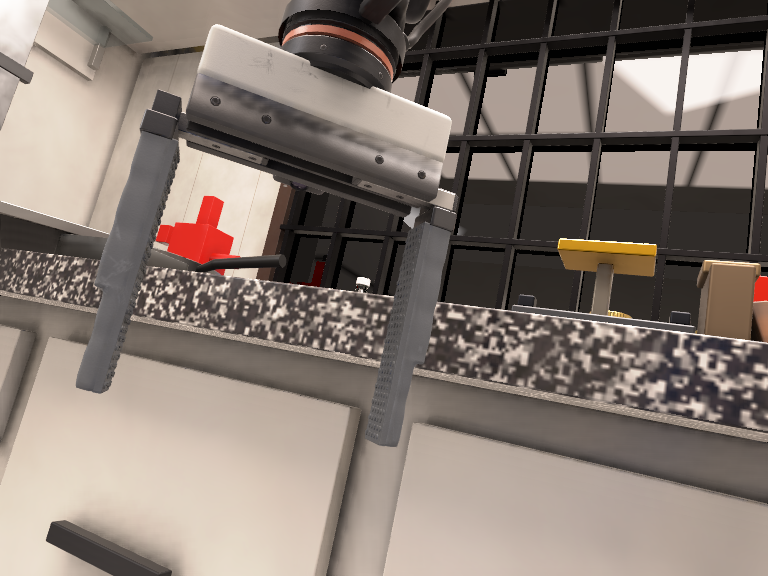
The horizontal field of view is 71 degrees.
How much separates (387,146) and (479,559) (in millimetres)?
312

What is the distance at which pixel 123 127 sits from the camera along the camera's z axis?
230.1 centimetres

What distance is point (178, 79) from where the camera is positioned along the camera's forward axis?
2231 millimetres

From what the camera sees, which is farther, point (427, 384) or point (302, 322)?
point (427, 384)

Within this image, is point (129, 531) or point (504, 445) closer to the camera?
point (504, 445)

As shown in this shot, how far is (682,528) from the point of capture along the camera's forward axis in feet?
1.177

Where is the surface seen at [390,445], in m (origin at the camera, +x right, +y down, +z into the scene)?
(0.003, 0.079, 0.272)

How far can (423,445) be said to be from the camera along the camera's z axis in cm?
44.5

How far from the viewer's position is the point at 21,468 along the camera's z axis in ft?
2.086

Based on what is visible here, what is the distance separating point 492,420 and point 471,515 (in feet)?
0.254

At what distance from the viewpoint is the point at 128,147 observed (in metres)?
2.251

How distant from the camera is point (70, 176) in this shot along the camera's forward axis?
2.155 m

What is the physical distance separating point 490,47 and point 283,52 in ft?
4.705

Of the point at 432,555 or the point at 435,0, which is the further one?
the point at 435,0

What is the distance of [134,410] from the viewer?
23.09 inches

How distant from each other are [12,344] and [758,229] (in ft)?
4.470

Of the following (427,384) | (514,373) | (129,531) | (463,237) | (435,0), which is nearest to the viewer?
(514,373)

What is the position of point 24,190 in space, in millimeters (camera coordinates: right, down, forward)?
(-1334, -362, 2007)

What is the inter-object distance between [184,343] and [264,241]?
1.230 metres

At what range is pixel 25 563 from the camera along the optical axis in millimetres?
594

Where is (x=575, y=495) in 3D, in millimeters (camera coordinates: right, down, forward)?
(138, 150, 390)

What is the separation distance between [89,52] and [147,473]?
2151 mm

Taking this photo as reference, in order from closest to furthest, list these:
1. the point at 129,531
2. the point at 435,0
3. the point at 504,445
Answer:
the point at 504,445, the point at 129,531, the point at 435,0
